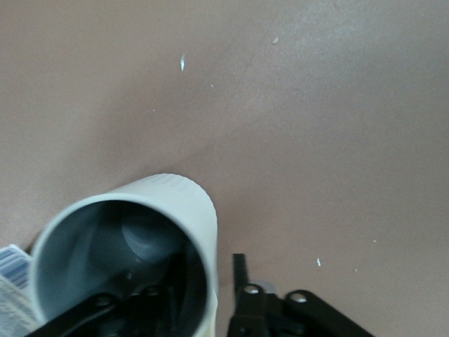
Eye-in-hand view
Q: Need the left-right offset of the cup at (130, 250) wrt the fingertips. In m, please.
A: Maybe 0.061 metres to the left.
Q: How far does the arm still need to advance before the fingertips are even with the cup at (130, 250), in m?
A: 0.040 metres ahead.
